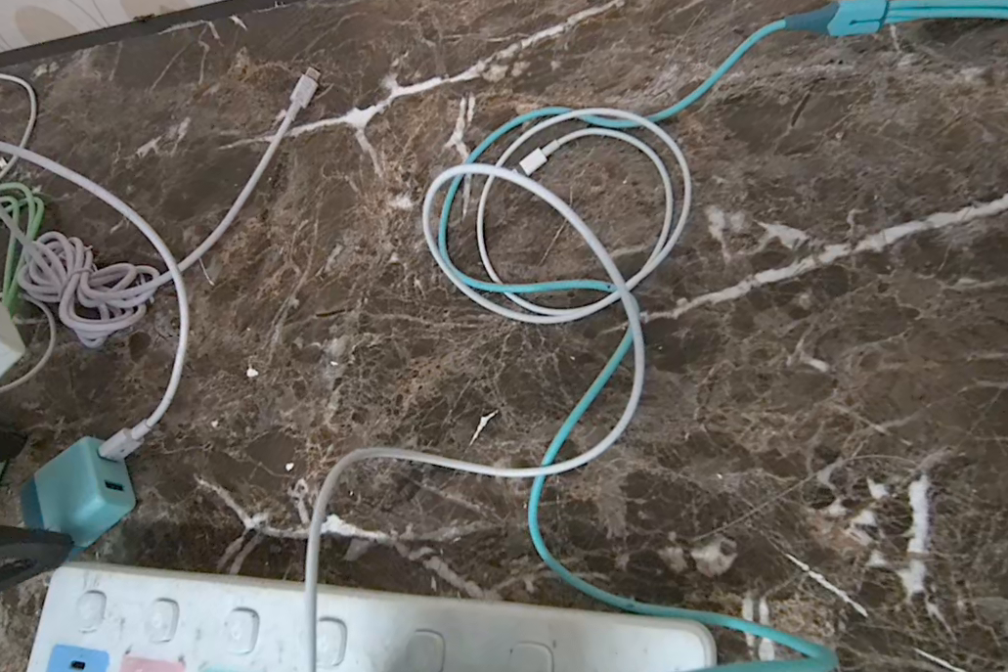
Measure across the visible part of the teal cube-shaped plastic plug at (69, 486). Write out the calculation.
Physical size ≈ 4.7 cm
Opposite edges: (49, 461), (105, 531)
Apparent size = sqrt((105 - 49)^2 + (531 - 461)^2) = 90 px
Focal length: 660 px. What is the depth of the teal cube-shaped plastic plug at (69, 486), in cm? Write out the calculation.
Depth = focal length * physical size / apparent size = 660 * 4.7 / 90 = 34.5 cm
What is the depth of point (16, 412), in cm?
39.7
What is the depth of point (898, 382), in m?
0.25
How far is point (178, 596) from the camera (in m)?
0.28
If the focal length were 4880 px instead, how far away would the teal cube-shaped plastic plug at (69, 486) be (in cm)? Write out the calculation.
Depth = focal length * physical size / apparent size = 4880 * 4.7 / 90 = 254.8 cm
